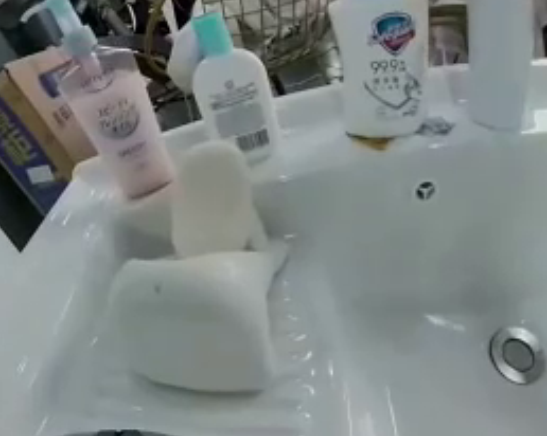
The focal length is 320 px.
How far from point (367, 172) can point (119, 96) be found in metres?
0.219

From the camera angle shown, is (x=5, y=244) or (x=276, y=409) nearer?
(x=276, y=409)

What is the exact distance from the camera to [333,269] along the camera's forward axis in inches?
10.46

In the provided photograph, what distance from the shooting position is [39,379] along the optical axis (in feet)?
0.486

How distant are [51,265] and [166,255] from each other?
112 mm

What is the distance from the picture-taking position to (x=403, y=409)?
6.72 inches

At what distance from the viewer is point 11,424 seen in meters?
0.116

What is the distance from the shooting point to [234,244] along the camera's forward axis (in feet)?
0.751

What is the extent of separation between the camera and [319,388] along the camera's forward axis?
0.176 m

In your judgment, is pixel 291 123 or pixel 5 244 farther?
pixel 5 244

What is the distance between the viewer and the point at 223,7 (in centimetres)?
60.0

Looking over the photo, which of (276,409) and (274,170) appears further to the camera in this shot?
(274,170)

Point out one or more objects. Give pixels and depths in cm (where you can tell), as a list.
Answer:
- cream upright block (213, 200): 23.3 cm
- metal drain (518, 354)
- pink pump bottle (128, 125): 26.4 cm
- teal cap (210, 34): 24.8 cm
- white pump bottle (380, 26)

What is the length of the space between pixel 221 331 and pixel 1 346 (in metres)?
0.156

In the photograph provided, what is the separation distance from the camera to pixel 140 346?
0.169 m

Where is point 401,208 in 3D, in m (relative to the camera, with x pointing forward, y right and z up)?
(0.309, 0.114, 0.010)

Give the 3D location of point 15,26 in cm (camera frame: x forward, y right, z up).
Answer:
(104.9, -101.8, 94.7)

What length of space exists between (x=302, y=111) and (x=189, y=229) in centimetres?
18.7
